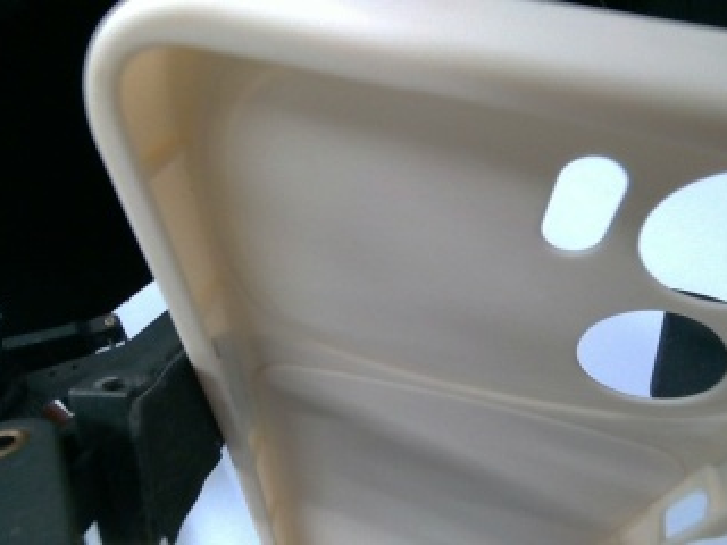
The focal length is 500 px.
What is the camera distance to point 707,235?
0.255 meters

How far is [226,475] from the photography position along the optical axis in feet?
1.003

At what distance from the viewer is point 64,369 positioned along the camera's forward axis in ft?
0.898

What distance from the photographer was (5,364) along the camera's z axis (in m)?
0.263

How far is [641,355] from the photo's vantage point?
23.2cm

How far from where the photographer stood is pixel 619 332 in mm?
244

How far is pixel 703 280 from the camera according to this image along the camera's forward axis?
0.241 metres
